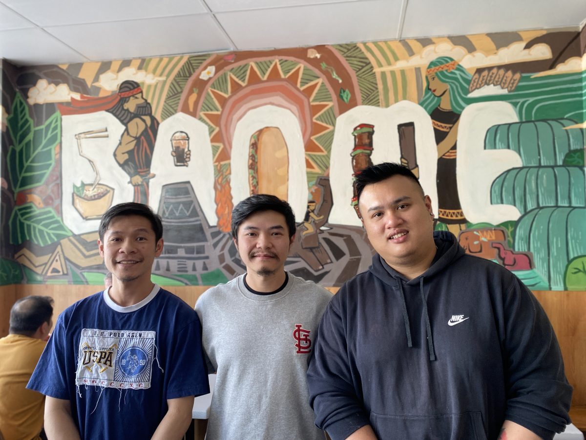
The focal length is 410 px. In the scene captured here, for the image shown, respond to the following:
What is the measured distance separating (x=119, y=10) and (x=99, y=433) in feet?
7.32

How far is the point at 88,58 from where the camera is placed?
119 inches

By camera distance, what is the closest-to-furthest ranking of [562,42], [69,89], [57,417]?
[57,417]
[562,42]
[69,89]

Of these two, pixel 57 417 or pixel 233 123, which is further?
pixel 233 123

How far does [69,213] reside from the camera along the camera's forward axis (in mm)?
3082

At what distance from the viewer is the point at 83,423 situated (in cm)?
138

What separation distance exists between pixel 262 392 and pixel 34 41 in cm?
280

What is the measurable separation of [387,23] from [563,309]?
6.83ft

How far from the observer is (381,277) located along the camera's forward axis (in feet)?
4.33

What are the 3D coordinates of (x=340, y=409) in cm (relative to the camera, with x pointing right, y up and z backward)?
(14, -55, -120)

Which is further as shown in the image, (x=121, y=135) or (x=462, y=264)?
(x=121, y=135)

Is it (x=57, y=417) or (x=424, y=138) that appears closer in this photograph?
(x=57, y=417)

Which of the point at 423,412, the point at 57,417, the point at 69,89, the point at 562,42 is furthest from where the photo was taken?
the point at 69,89

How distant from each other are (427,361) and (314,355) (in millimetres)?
368

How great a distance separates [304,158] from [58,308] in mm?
2102

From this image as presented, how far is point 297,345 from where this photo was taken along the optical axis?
1405mm

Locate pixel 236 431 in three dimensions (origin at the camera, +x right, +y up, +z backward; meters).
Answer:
(-0.19, -0.69, -1.35)

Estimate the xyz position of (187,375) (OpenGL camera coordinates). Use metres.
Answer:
(-0.35, -0.52, -1.38)

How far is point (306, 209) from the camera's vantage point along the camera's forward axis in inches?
111

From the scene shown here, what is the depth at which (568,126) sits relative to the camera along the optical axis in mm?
2619

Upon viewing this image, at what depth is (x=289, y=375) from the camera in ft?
4.50

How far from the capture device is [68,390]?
4.60ft

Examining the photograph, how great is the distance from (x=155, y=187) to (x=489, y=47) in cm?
246
